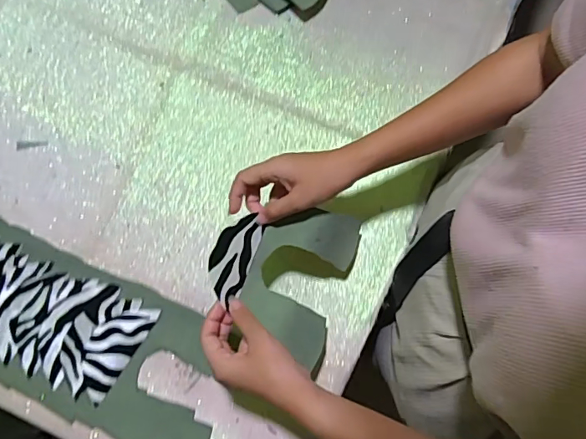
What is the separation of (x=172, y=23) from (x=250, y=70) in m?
0.12

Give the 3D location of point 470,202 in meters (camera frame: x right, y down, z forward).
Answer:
(0.128, -0.012, 0.325)

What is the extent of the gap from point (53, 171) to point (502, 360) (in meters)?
0.54

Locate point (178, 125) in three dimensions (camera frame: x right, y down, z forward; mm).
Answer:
(-138, -116, 587)

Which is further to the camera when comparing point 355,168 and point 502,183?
point 355,168

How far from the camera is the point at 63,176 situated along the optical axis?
58.8cm

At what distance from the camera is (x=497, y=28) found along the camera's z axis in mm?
569

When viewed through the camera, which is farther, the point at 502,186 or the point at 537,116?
the point at 502,186

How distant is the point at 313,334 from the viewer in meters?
0.47

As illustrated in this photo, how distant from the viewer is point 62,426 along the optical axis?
1.704ft

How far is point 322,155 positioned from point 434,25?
0.28m

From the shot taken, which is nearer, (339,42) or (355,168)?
(355,168)

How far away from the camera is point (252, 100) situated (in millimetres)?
579

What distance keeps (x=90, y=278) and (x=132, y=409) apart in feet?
0.49

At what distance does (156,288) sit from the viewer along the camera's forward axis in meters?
0.55

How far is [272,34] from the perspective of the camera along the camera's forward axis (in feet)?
1.94

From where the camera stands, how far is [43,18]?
61.6 cm

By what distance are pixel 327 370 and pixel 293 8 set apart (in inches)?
17.21

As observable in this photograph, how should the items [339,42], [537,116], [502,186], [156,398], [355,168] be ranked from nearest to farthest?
[537,116], [502,186], [355,168], [156,398], [339,42]

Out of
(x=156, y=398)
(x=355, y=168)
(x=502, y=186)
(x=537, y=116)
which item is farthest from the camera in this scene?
(x=156, y=398)

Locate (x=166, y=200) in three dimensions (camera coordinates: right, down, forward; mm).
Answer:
(-147, -23, 572)

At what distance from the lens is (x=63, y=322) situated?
1.778 feet

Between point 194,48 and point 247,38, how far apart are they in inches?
2.66
